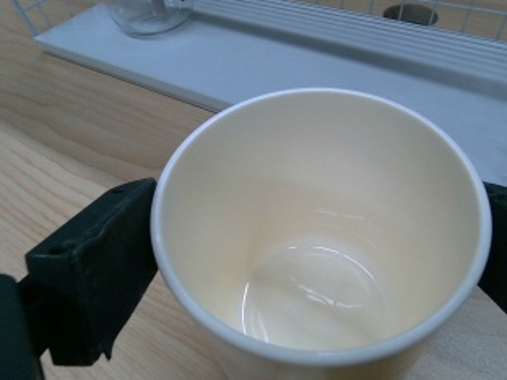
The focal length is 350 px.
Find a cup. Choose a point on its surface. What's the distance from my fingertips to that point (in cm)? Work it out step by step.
Where the fingertips would meet: pixel (310, 205), depth ≈ 11.2 cm
Cup: pixel (322, 213), depth ≈ 14.1 cm
Forward = object depth − fingertip depth = 14.1 − 11.2 = 2.9 cm
Right of the fingertips ≈ 0.7 cm
Down from the fingertips ≈ 0.5 cm
Distance = √(forward² + right² + down²) = √(2.9² + 0.7² + 0.5²) = 3.0 cm
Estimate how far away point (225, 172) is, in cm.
10.7
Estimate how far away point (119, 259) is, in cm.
7.3
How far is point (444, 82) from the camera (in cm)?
23.3
